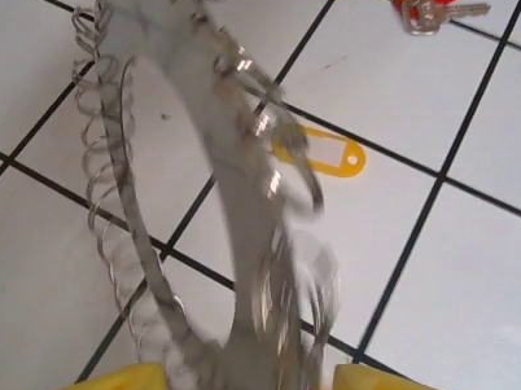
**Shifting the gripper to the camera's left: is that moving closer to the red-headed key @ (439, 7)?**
no

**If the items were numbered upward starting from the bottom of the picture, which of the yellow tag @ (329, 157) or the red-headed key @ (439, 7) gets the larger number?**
the red-headed key

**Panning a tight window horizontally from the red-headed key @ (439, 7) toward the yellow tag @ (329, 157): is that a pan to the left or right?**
left

